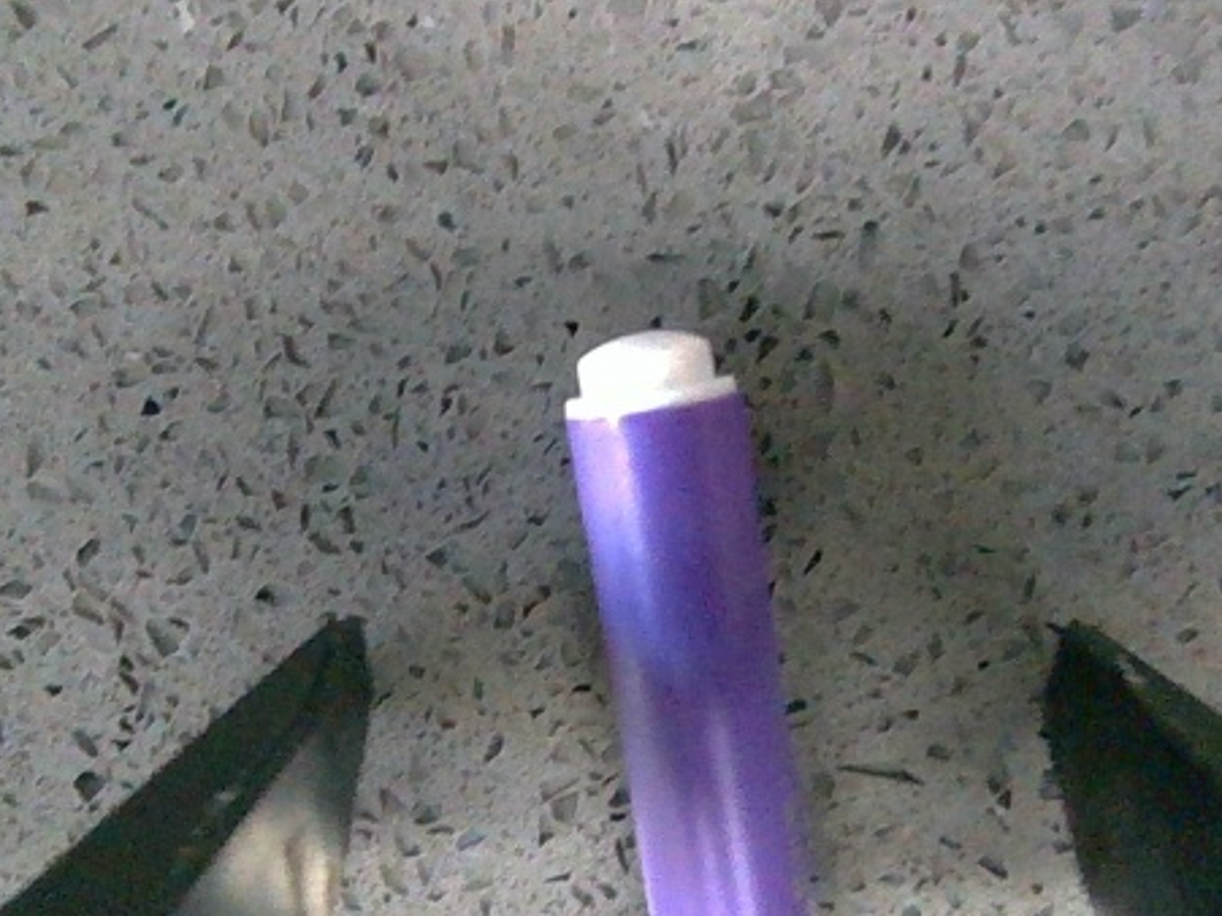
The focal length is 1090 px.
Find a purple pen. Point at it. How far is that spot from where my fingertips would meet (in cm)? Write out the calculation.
Where the fingertips would meet: pixel (694, 666), depth ≈ 10.2 cm
Purple pen: pixel (657, 421), depth ≈ 9.0 cm
Ahead = object depth - fingertip depth = 9.0 - 10.2 = -1.2 cm
Right of the fingertips ≈ -0.4 cm
Down from the fingertips ≈ -2.3 cm
Straight-line distance = √(ahead² + right² + down²) = √((-1.2)² + (-0.4)² + (-2.3)²) = 2.6 cm
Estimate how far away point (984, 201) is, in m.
0.101
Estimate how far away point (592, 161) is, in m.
0.101
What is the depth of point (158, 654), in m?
0.103
